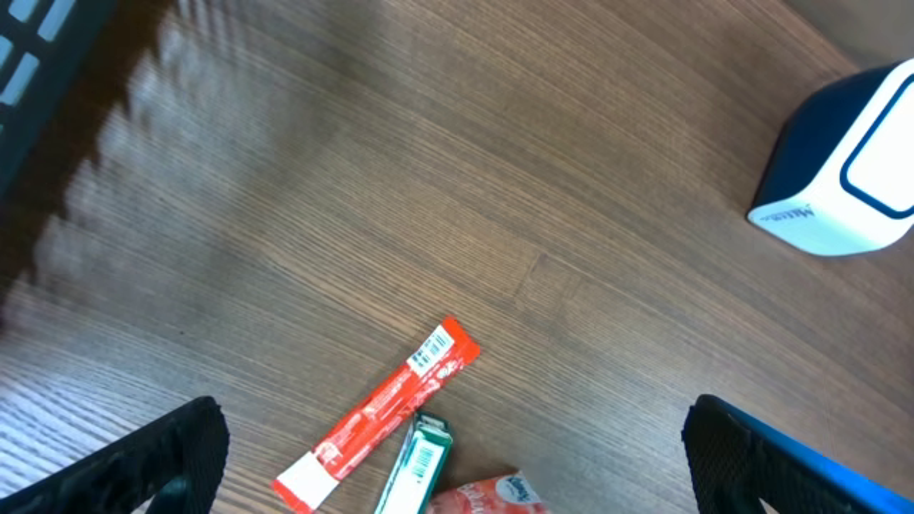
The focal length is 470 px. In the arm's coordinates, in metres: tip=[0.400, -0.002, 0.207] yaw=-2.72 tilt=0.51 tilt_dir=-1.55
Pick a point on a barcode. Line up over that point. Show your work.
Barcode: at (439, 341)
Where the gripper would land: (385, 312)
Offset right in the image ≈ 0.036 m
Offset up in the image ≈ -0.020 m
Image right, in the arm's axes = (cos(yaw), sin(yaw)) = (cos(-2.72), sin(-2.72)) = (-0.912, -0.409)
Image up, in the arm's axes = (-sin(yaw), cos(yaw)) = (0.409, -0.912)
Move = offset right * image right + offset up * image up = 0.036 * (-0.912, -0.409) + (-0.020) * (0.409, -0.912) = (-0.041, 0.004) m
New position = tip + move = (0.400, -0.002) + (-0.041, 0.004) = (0.359, 0.002) m
Length of the move = sqrt((-0.041)^2 + 0.004^2) = 0.041 m
Already lined up (within 0.02 m)? 0.041 >= 0.02, so no
